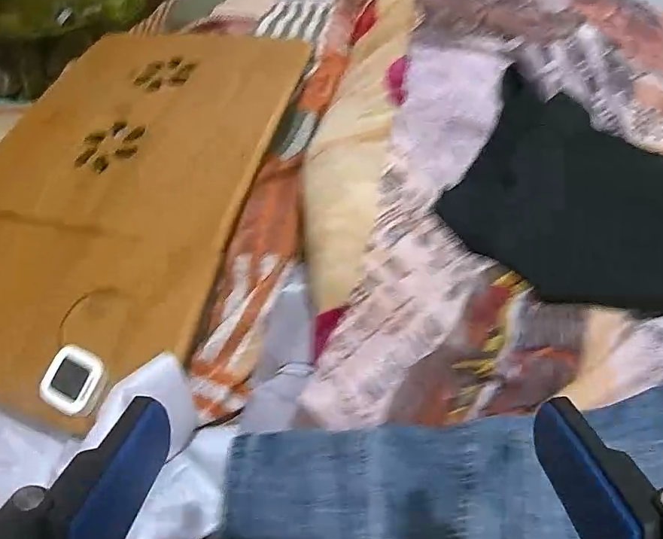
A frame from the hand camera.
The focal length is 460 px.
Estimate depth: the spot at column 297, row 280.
0.365 m, roughly.

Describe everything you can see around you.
A wooden board with two flower-shaped cutouts lies on the left, with a small white square device with a dark face near its lower edge. Patterned fabrics in orange, cream, pink and brown are spread beside it, with a black piece of cloth on top at the right. Blue denim lies across the bottom between my two gripper fingers, with some white cloth to its left.

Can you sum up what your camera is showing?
My gripper is over a piece of blue denim, with a wooden board, a black cloth and colorful patterned fabrics beyond it.

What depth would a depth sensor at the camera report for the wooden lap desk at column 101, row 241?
About 0.352 m.

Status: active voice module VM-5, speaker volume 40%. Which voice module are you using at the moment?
VM-5

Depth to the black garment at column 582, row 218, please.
Looks like 0.355 m.

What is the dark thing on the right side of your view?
A piece of black cloth

